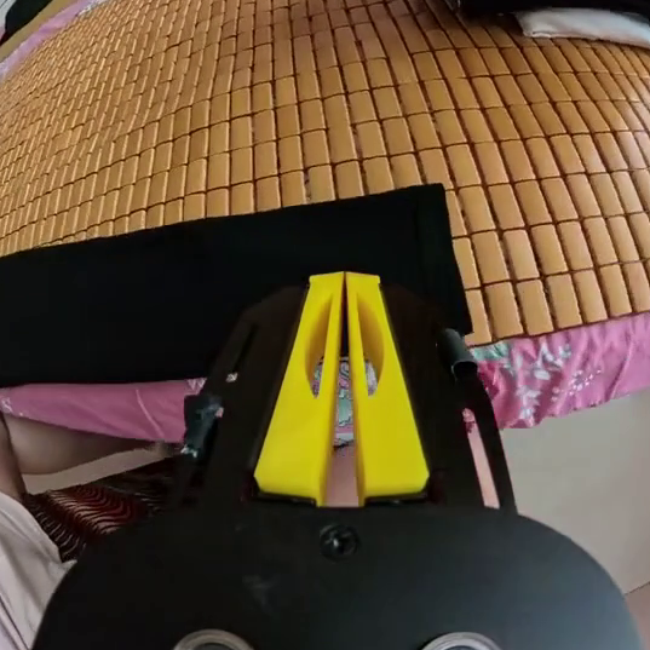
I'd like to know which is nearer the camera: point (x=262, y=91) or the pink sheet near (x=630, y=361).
the pink sheet near (x=630, y=361)
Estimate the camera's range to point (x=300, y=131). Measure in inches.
roughly 9.7 inches
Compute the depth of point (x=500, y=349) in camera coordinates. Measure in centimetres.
roughly 19.7 centimetres
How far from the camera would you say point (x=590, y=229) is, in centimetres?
roughly 18.6 centimetres
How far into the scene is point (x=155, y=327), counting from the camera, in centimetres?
roughly 24.9 centimetres
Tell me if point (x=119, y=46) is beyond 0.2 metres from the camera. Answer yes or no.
yes
